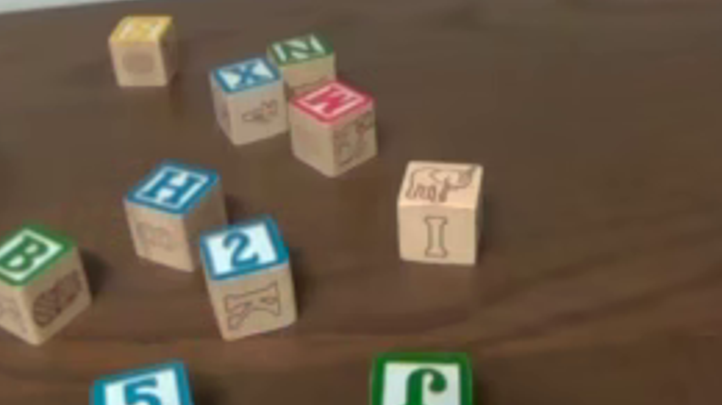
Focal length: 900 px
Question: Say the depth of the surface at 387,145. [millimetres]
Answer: The depth is 441 mm.

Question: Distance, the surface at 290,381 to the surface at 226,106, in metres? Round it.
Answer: About 0.16 m apart.

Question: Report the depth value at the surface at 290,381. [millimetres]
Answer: 324 mm.

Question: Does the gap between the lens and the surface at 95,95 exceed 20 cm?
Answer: yes

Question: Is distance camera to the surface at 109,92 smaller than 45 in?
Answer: yes

